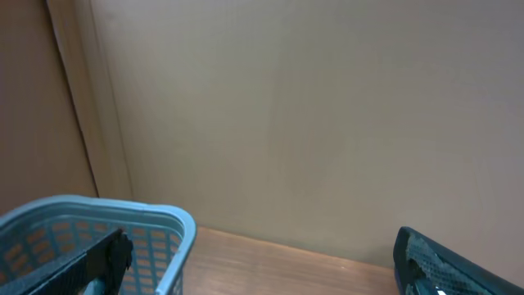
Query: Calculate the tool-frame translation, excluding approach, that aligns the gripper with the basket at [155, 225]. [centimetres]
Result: 17.8 cm to the left / 23.9 cm down
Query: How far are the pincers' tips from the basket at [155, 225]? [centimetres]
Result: approximately 40.2 cm
